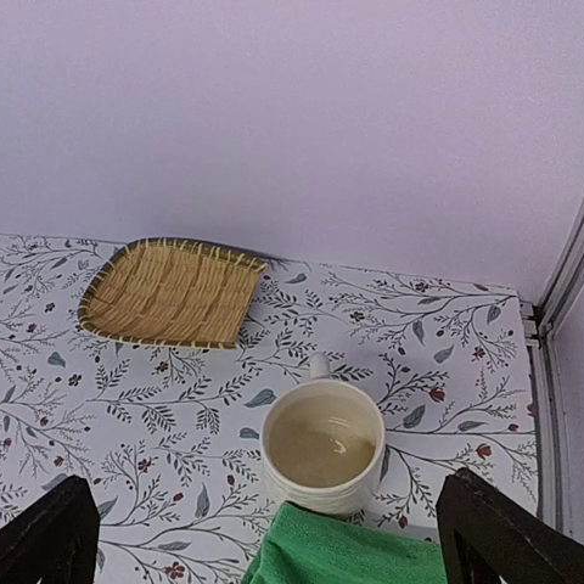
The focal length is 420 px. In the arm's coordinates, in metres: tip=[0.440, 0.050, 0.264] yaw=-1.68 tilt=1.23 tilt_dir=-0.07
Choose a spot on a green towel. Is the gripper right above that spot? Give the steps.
Green towel: at (307, 546)
Going straight down, the gripper lands at: (301, 582)
Offset right in the picture ≈ 0.007 m
Offset up in the picture ≈ 0.022 m
Picture right, in the arm's axes = (cos(yaw), sin(yaw)) = (cos(-1.68), sin(-1.68)) = (-0.109, -0.994)
Picture up, in the arm's axes = (-sin(yaw), cos(yaw)) = (0.994, -0.109)
Move = offset right × picture right + offset up × picture up = 0.007 × (-0.109, -0.994) + 0.022 × (0.994, -0.109) = (0.021, -0.009) m
New position = tip + move = (0.440, 0.050) + (0.021, -0.009) = (0.461, 0.041) m
Distance to move = √(0.021² + (-0.009)²) = 0.023 m
Lined up (within 0.02 m)? 0.023 ≥ 0.02, so no
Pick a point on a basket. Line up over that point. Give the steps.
Basket: at (167, 291)
Going straight down, the gripper lands at: (301, 582)
Offset right in the picture ≈ -0.143 m
Offset up in the picture ≈ 0.326 m
Picture right, in the arm's axes = (cos(yaw), sin(yaw)) = (cos(-1.68), sin(-1.68)) = (-0.109, -0.994)
Picture up, in the arm's axes = (-sin(yaw), cos(yaw)) = (0.994, -0.109)
Move = offset right × picture right + offset up × picture up = -0.143 × (-0.109, -0.994) + 0.326 × (0.994, -0.109) = (0.340, 0.107) m
New position = tip + move = (0.440, 0.050) + (0.340, 0.107) = (0.780, 0.157) m
Distance to move = √(0.340² + 0.107²) = 0.356 m
Lined up before the move (within 0.02 m)? 0.356 ≥ 0.02, so no
